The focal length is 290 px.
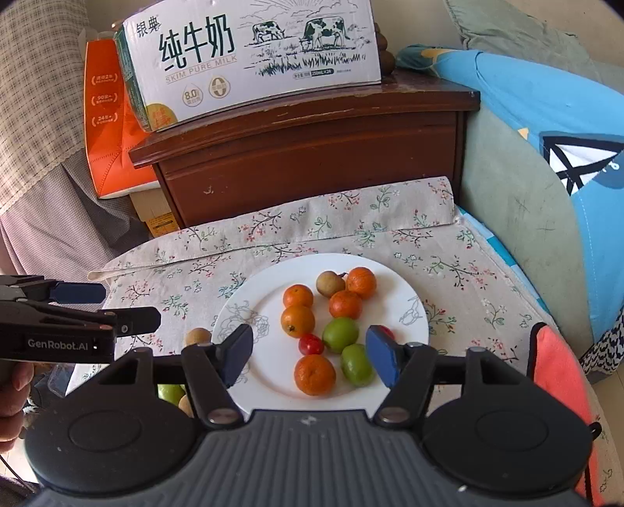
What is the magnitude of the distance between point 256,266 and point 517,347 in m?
0.316

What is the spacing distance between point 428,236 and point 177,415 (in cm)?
37.4

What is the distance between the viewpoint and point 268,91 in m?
0.349

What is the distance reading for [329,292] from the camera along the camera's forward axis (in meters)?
0.291

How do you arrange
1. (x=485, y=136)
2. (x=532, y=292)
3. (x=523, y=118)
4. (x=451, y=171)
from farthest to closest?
(x=451, y=171) → (x=485, y=136) → (x=532, y=292) → (x=523, y=118)

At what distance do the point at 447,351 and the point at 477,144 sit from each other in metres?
0.299

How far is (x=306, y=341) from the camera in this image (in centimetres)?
24.3

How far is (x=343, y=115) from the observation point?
0.323 m

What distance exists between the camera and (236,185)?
391 millimetres

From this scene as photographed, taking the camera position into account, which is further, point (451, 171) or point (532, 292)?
point (451, 171)

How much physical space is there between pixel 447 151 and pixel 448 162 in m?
0.020

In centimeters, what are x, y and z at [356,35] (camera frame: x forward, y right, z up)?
(30.4, 6.7, 31.1)

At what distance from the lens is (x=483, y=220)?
373 mm

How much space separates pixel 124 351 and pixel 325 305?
24.9 cm

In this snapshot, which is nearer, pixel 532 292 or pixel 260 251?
pixel 532 292

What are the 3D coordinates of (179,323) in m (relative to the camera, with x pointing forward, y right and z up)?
(0.314, -0.151, -0.071)

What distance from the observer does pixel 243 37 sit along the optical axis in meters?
0.297

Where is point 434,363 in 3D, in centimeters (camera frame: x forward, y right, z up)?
(8.0, 3.9, -3.1)

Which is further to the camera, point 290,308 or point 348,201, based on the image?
point 348,201

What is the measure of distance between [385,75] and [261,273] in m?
0.402

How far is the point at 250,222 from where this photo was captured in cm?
39.1

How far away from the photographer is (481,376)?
6.5 cm

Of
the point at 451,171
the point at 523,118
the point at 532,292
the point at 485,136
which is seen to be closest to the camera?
the point at 523,118
